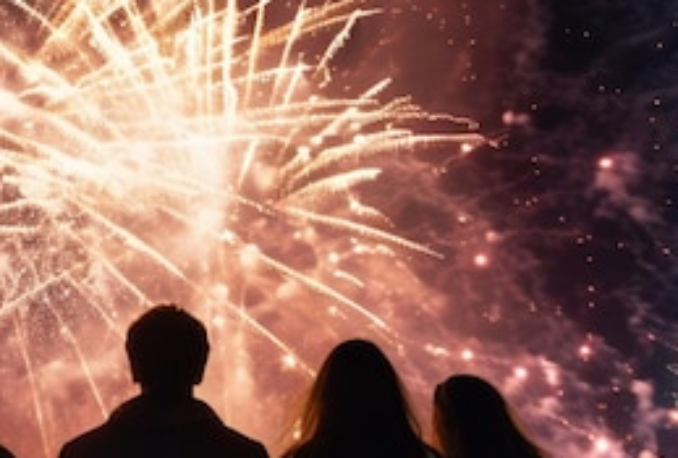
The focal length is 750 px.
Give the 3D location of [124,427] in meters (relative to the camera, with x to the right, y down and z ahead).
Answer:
(-0.85, 0.80, 2.82)

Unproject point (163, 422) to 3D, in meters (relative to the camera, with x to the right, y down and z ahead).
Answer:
(-0.69, 0.77, 2.83)

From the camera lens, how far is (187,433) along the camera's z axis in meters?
2.82

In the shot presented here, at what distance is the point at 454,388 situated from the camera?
3.91 metres

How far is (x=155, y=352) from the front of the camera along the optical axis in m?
3.03

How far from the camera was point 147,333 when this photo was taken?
3087 mm

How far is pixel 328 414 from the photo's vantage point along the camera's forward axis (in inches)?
134

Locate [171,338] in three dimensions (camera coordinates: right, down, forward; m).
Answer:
(-0.71, 0.48, 3.07)

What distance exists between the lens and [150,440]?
277 centimetres

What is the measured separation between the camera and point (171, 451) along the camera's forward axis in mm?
2748

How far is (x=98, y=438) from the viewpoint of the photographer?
280 centimetres

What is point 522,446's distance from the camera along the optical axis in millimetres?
3746
